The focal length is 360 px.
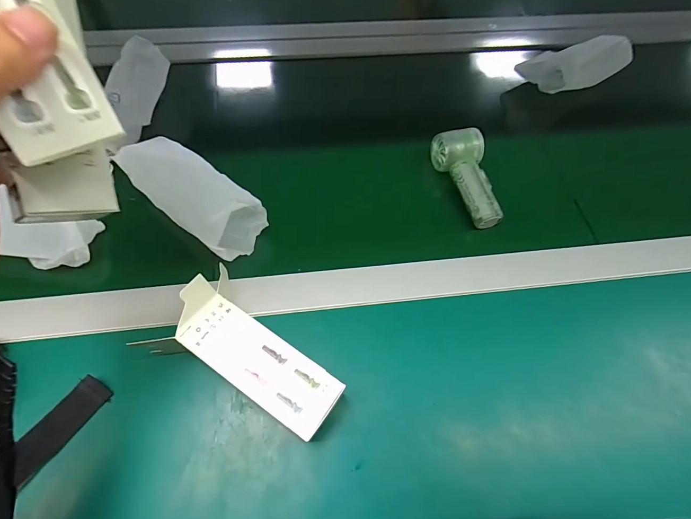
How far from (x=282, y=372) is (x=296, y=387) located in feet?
0.048

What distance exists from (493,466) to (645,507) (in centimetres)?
11.6

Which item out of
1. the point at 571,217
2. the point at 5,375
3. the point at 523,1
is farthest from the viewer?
the point at 523,1

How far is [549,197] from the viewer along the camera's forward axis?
17.73 inches

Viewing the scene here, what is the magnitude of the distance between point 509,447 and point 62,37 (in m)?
0.373

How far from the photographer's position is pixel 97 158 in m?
0.210

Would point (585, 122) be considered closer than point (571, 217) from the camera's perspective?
No

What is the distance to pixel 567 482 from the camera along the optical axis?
26.8 cm

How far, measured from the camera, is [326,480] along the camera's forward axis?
0.864ft

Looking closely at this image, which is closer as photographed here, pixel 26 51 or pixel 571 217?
pixel 26 51

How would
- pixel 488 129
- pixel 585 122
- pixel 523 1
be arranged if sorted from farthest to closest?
pixel 523 1 > pixel 585 122 > pixel 488 129

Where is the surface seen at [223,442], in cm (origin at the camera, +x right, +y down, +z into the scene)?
(-9.5, 14.3, 26.8)

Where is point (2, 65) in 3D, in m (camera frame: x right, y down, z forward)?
(-0.127, -0.071, 0.132)

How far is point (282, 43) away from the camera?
61.0 centimetres

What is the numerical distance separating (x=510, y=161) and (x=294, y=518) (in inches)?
19.41

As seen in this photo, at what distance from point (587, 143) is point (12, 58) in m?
1.147

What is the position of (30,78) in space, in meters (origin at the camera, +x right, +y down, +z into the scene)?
(-0.126, -0.072, 0.143)

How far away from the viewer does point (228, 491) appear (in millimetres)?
252

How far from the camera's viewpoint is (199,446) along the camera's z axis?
0.878 ft

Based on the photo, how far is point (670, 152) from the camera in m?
0.771

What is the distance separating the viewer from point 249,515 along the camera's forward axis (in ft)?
0.805

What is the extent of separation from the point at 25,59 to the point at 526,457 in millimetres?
376
